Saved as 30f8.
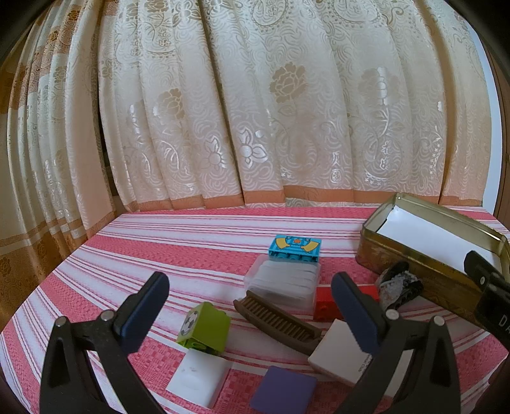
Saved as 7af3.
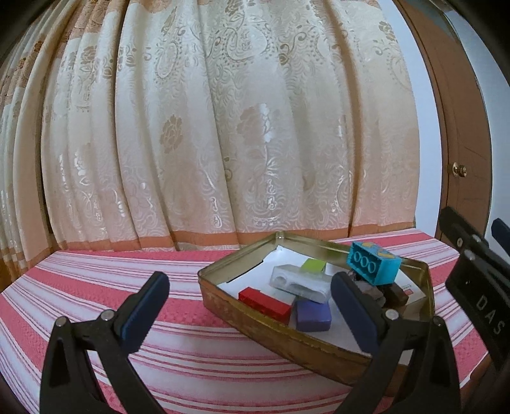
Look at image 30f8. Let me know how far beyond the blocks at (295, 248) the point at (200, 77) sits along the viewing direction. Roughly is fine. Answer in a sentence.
The depth of the point at (200, 77) minus the depth of the blocks at (295, 248) comes out to 7 cm.
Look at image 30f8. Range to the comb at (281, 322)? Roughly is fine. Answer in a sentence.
Looking through the camera, the comb at (281, 322) is about 16 cm away.
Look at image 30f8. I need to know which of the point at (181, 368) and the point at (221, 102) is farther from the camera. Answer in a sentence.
Seen from the camera, of the point at (181, 368) and the point at (221, 102) the further one is the point at (221, 102).
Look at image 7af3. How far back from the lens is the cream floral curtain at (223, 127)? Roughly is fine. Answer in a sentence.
Looking through the camera, the cream floral curtain at (223, 127) is about 38 cm away.
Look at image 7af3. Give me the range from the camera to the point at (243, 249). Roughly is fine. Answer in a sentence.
From the look of it, the point at (243, 249) is 32 cm from the camera.
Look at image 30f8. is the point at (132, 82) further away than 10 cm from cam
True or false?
true
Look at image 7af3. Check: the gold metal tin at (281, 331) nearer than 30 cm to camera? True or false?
true
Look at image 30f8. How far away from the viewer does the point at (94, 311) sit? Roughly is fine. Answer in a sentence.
In camera coordinates, the point at (94, 311) has a depth of 18 cm.
